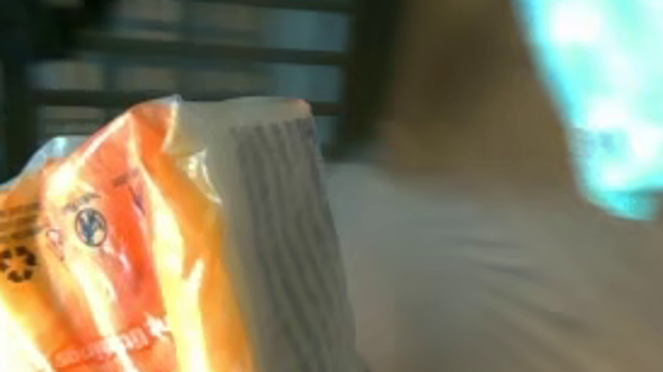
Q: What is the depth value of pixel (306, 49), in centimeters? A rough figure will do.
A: About 55 cm
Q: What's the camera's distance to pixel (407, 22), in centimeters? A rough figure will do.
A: About 56 cm
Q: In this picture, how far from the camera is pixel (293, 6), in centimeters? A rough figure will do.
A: About 53 cm
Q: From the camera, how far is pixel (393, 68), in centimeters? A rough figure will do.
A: About 58 cm
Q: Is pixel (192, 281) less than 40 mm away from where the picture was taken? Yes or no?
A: No
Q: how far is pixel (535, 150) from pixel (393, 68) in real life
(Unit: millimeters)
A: About 204 mm
